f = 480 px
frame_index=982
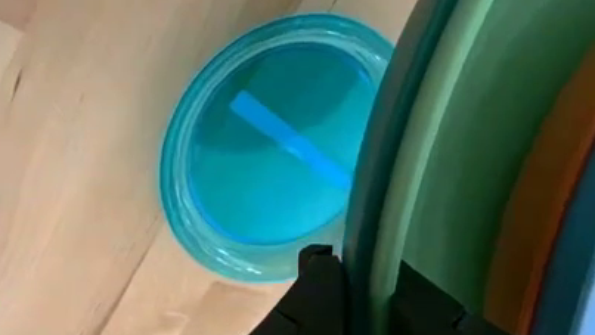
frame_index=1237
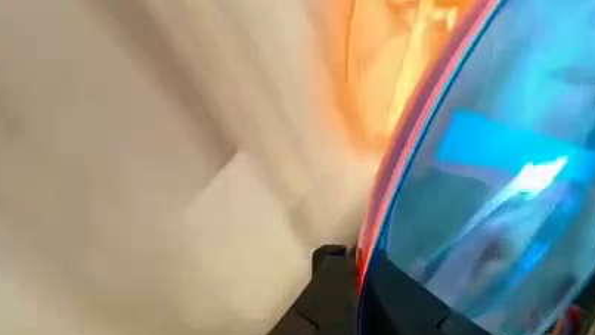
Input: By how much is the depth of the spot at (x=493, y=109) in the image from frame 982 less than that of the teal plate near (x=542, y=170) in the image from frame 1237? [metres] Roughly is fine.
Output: 0.03
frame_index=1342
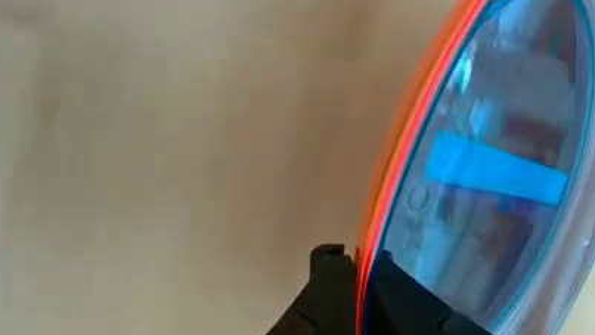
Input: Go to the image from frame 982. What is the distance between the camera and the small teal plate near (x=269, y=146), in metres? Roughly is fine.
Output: 0.26
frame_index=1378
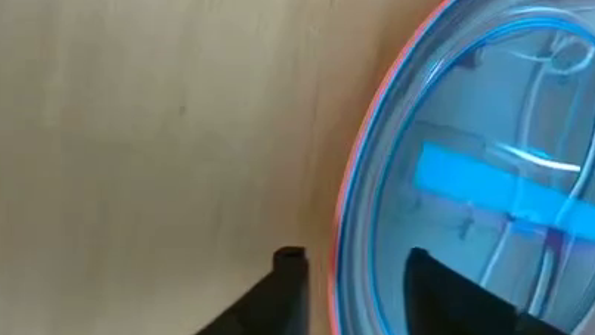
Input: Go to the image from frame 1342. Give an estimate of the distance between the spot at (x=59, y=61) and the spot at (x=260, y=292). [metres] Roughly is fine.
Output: 0.09
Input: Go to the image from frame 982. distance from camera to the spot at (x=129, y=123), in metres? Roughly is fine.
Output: 0.22
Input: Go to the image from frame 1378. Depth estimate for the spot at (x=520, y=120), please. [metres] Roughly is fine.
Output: 0.14
